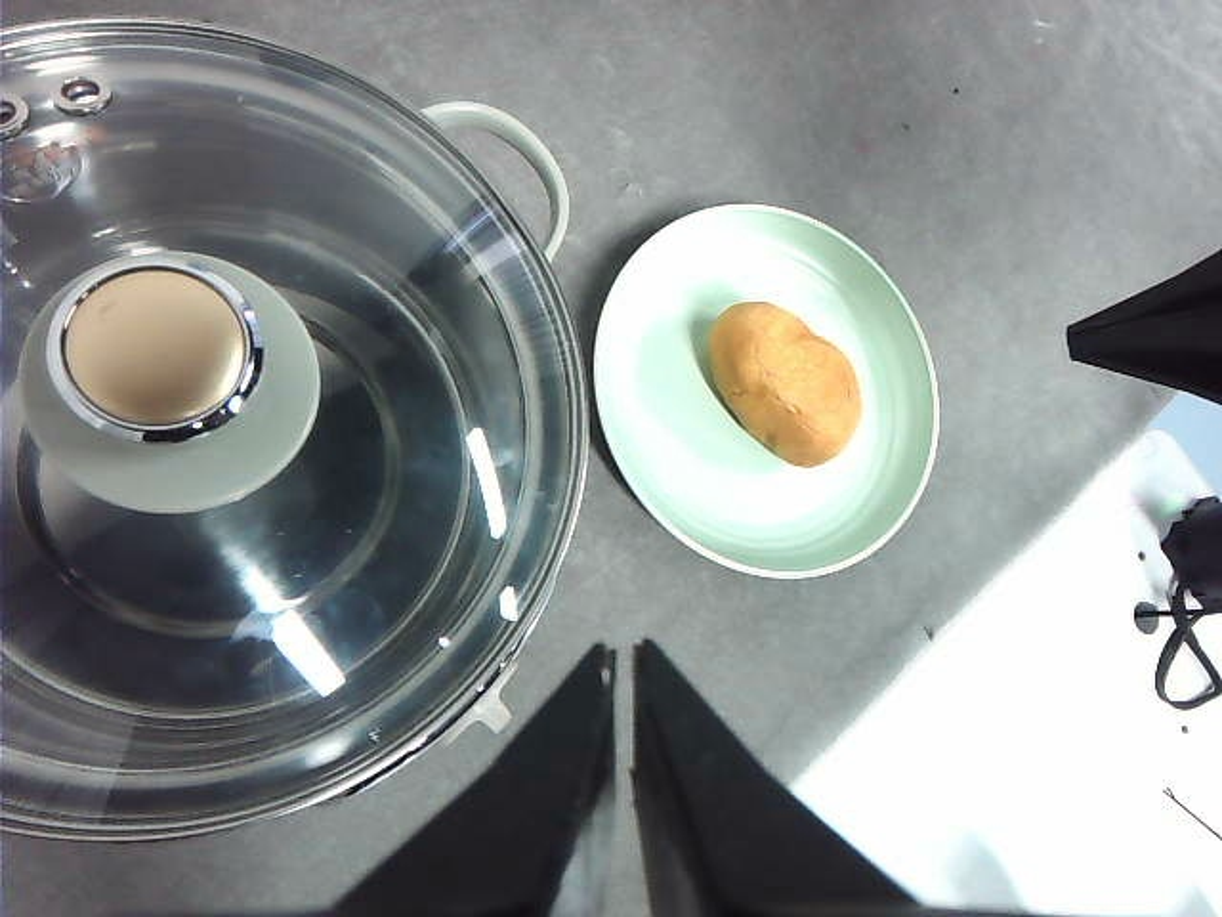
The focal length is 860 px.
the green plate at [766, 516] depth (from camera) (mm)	471
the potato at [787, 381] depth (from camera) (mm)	444
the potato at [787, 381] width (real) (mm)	61
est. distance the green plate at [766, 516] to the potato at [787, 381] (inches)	3.0
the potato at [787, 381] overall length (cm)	9.2
